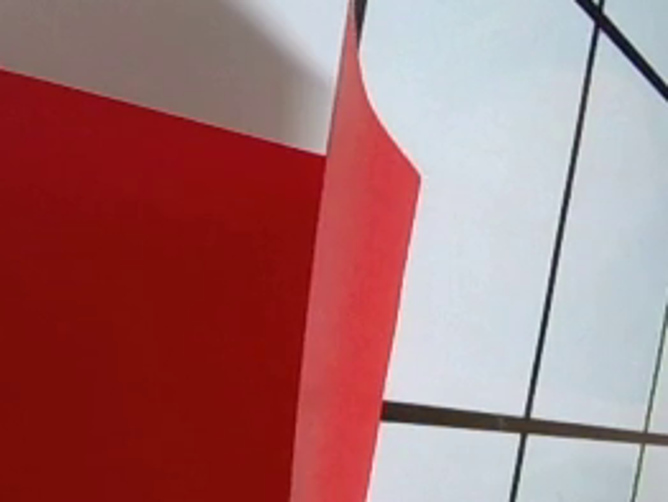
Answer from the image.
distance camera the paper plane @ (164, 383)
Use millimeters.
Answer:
I'd estimate 119 millimeters.
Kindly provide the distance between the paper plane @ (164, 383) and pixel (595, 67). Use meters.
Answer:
It's about 0.174 meters.
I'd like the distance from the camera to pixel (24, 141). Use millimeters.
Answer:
The camera is 111 millimeters from pixel (24, 141).
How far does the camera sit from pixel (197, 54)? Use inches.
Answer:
Close to 5.5 inches.
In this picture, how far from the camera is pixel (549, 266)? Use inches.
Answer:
Looks like 9.8 inches.
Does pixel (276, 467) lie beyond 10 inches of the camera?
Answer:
No
